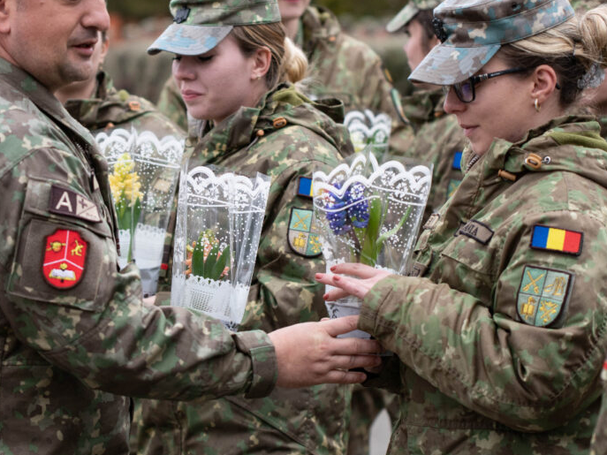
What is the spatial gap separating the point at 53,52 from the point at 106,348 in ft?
2.72

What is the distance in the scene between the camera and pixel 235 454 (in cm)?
420

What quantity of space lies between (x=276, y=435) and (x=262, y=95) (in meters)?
1.27

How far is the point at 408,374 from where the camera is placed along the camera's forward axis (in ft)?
11.2

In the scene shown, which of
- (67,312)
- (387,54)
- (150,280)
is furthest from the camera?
(387,54)

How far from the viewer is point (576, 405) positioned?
10.2 feet

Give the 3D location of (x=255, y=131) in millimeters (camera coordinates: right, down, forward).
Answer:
(-175, -356, 4372)

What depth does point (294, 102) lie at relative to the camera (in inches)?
179

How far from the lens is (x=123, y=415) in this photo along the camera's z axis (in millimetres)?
3471

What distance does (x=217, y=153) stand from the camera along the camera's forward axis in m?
4.41

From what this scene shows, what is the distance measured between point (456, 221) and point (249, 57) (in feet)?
4.51

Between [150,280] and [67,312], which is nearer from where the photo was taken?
[67,312]

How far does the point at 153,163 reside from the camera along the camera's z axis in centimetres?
432

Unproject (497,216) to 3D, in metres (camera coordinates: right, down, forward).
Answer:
(0.53, -0.03, 3.21)

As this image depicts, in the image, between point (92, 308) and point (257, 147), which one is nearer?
point (92, 308)

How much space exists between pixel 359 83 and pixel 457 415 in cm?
404

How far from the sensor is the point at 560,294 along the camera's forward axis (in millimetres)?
2995

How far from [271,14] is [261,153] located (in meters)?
0.57

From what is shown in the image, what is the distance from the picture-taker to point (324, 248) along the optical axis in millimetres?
3544

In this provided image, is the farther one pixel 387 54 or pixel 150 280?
pixel 387 54

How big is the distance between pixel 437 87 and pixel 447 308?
11.7 feet

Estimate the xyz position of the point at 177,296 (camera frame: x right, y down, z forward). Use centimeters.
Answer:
(-41, 22, 388)

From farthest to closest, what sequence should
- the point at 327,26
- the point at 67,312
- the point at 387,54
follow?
the point at 387,54 → the point at 327,26 → the point at 67,312
